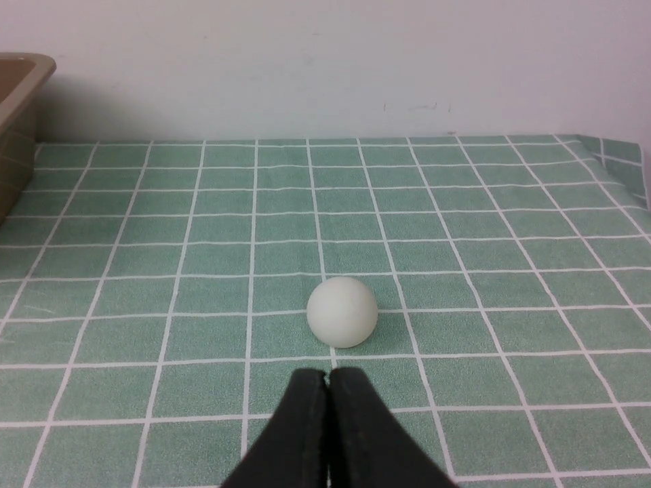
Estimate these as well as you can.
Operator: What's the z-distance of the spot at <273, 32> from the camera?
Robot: 54.1 cm
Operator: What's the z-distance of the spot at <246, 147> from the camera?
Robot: 57.9 cm
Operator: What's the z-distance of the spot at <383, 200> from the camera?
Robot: 50.3 cm
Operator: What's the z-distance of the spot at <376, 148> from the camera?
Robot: 58.3 cm
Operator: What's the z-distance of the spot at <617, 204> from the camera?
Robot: 50.7 cm
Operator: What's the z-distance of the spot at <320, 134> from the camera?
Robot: 60.0 cm
